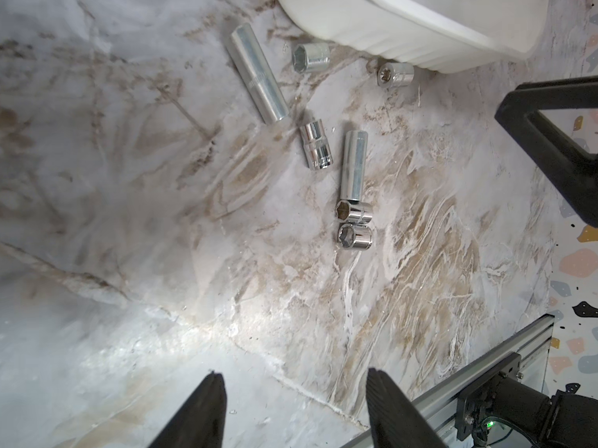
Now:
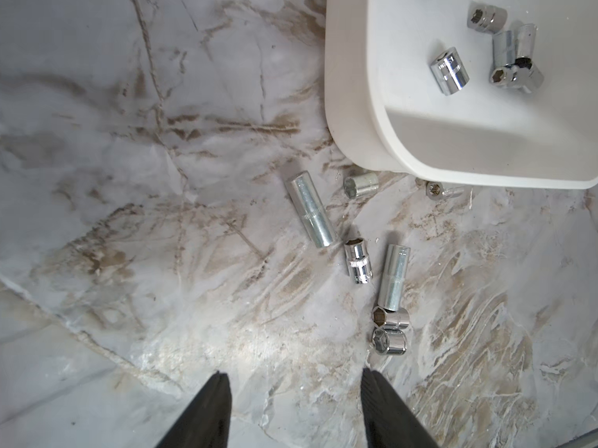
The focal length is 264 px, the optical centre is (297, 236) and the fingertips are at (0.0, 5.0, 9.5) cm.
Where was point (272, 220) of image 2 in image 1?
[214, 92]
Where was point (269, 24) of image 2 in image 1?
out of view
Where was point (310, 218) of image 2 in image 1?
[257, 84]
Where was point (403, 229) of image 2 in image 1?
[358, 121]
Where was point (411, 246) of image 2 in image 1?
[367, 140]
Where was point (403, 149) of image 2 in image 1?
out of view
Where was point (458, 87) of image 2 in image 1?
out of view
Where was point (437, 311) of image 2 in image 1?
[396, 211]
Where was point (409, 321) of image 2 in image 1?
[372, 217]
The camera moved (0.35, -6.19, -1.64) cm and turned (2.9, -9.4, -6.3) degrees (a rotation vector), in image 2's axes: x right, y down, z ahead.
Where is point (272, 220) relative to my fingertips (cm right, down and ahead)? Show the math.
Match in image 1: (214, 92)
Lens distortion: small
With the camera's turn undone = (214, 92) rotated by (-2.9, 9.4, 6.3) degrees = (276, 108)
Parallax in y = 108 - 220 = -112 px
Pixels from centre = 108 - 236 = -128 px
Depth = (focal length × move down - pixels from centre × move ahead) / parallax = (264 × (-6.19) - (-128) × (-1.64)) / (-112) = (-1634.16 - 209.92) / (-112) = -1844.08 / (-112) = 16.5 cm
Right of the camera = (x - centre x) × depth / focal length = (272 - 297) × 16.5 / 264 = -1.6 cm
Down from the camera = (y - centre y) × depth / focal length = (220 - 236) × 16.5 / 264 = -1.0 cm
Offset = (right, down, depth) - fingertips = (-1.6, -1.0, 16.5) - (0.0, 5.0, 9.5) = (-1.6, -6.0, 7.0) cm
Would the fingertips close on that exact spot? no
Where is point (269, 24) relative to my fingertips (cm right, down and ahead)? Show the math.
Match in image 1: out of view, so can't triangulate
Depth ≈ 15.7 cm
Right of the camera ≈ -1.7 cm
Down from the camera ≈ -11.8 cm
Offset = (right, down, depth) - fingertips = (-1.7, -11.8, 15.7) - (0.0, 5.0, 9.5) = (-1.7, -16.8, 6.2) cm
Would the fingertips close on that exact spot? no
